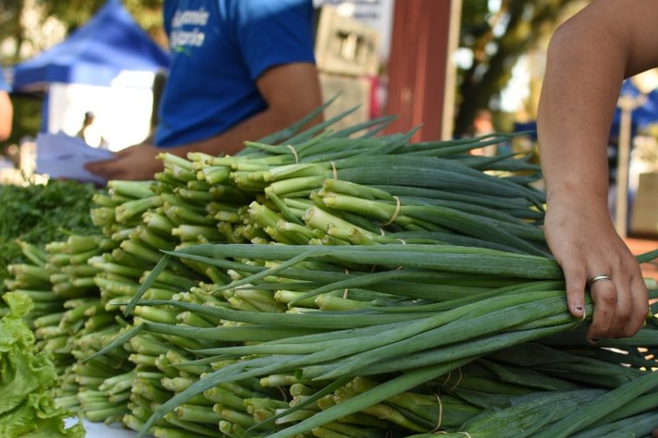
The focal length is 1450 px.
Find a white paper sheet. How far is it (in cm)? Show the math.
Pixel: (67, 158)
Opposite edges: (36, 149), (111, 157)
Span in pixels = sqrt((111 - 36)^2 + (157 - 149)^2) = 75 px
Physical span ≈ 20.0 cm
Depth = focal length * physical span / span in pixels = 1450 * 20.0 / 75 = 386.7 cm
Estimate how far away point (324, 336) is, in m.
2.53
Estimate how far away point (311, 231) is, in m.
2.82
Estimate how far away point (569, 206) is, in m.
2.79
